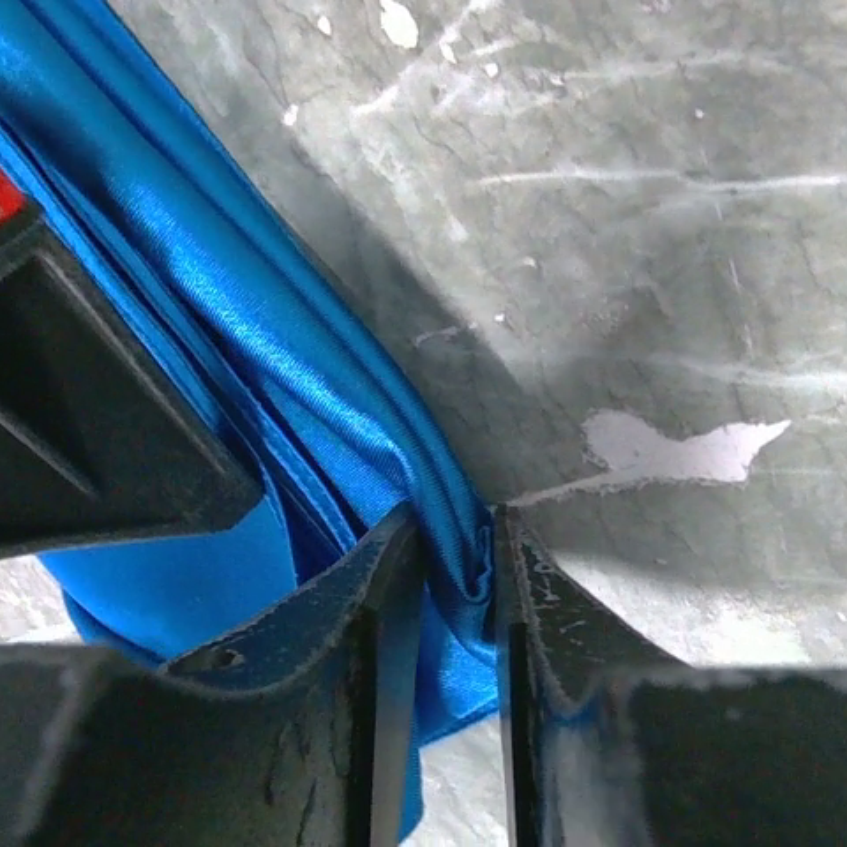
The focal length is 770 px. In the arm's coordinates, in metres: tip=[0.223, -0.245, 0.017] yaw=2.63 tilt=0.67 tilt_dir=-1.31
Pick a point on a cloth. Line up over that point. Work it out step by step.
Cloth: pixel (52, 87)
Going straight down, the gripper lands at: (460, 515)
Gap right in the picture ≈ -0.086 m
Gap up in the picture ≈ 0.077 m
Picture right, in the arm's axes = (cos(yaw), sin(yaw)) = (cos(2.63), sin(2.63)) = (-0.872, 0.490)
Picture up, in the arm's axes = (-sin(yaw), cos(yaw)) = (-0.490, -0.872)
Move = gap right × picture right + gap up × picture up = -0.086 × (-0.872, 0.490) + 0.077 × (-0.490, -0.872) = (0.037, -0.109) m
New position = tip + move = (0.223, -0.245) + (0.037, -0.109) = (0.260, -0.354) m
Length of the move = √(0.037² + (-0.109)²) = 0.115 m
Lined up before moving (within 0.02 m)? 0.115 ≥ 0.02, so no
